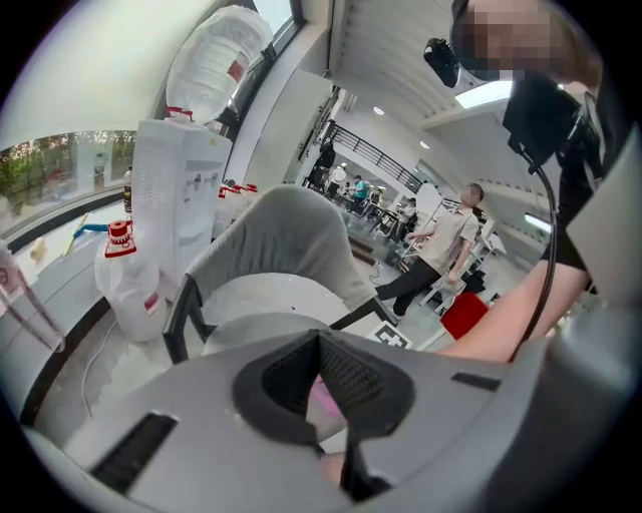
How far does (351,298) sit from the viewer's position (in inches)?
19.66

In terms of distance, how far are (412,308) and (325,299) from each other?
1635mm

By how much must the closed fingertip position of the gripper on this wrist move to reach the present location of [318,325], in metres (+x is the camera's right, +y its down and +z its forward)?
(-0.012, 0.185, 0.396)

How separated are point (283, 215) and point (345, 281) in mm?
289

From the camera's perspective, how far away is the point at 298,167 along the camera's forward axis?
1.872 meters

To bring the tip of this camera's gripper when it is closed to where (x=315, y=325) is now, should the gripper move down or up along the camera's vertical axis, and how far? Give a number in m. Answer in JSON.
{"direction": "down", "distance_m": 0.182}

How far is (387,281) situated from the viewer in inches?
96.93

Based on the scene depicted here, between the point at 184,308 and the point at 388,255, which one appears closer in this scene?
the point at 184,308

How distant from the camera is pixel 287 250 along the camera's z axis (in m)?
0.464

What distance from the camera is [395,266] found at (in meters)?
3.281

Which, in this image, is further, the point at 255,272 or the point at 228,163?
the point at 228,163

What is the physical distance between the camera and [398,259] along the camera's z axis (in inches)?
126.41

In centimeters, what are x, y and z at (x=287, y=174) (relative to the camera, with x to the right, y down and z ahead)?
(-36.2, -93.0, 156.2)

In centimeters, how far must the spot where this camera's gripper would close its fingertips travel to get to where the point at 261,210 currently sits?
34.0

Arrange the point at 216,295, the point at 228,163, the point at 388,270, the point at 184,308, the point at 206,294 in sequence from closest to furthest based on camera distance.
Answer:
the point at 184,308 → the point at 206,294 → the point at 216,295 → the point at 228,163 → the point at 388,270

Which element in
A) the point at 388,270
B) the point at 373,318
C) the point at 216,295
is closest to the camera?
the point at 373,318

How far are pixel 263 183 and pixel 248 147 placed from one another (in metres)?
0.427

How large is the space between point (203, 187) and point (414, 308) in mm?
2793

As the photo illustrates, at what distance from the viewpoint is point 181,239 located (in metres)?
0.486

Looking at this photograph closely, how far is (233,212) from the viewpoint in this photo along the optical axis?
112.9 cm

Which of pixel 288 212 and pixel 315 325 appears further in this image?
pixel 315 325

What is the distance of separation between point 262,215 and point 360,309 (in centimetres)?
41.4

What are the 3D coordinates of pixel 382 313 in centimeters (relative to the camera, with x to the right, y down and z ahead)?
(18.7, 16.6, 41.6)

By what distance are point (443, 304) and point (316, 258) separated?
3.044 meters

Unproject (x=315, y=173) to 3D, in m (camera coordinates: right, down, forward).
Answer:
(-0.087, -1.750, 2.930)

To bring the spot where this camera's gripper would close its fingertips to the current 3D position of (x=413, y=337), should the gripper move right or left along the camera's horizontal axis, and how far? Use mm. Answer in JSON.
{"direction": "right", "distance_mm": 1114}

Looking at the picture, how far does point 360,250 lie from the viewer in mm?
2730
